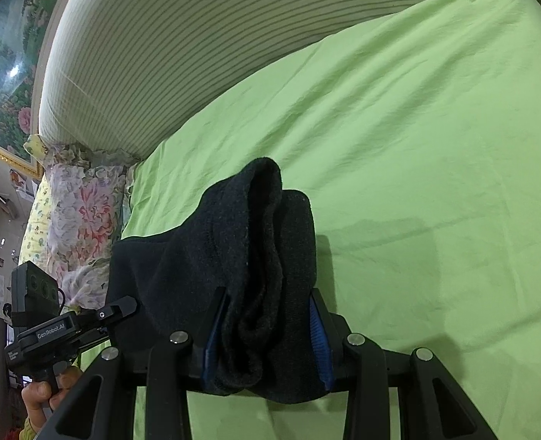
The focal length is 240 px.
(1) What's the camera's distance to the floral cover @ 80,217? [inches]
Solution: about 15.9 in
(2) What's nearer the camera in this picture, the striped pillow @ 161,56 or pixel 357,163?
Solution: pixel 357,163
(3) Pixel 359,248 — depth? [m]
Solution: about 0.160 m
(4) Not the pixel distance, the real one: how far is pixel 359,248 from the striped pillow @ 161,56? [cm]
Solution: about 33.6 cm
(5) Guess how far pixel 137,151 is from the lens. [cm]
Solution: about 43.9 cm
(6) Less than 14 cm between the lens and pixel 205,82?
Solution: no
